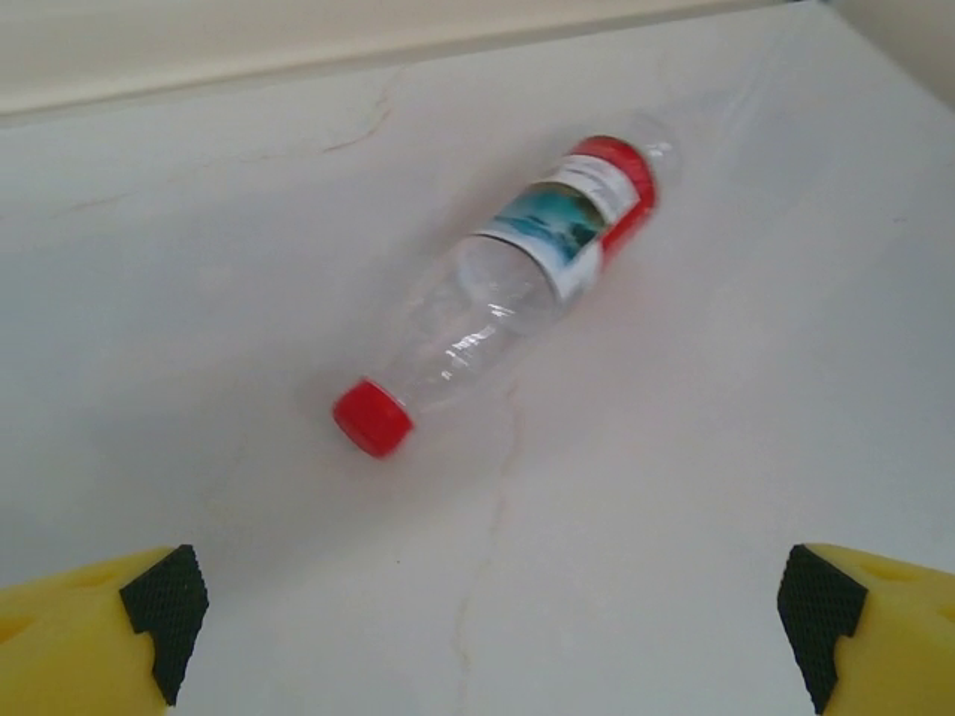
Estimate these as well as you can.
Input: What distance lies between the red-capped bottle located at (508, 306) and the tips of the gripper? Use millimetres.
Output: Roughly 169 mm.
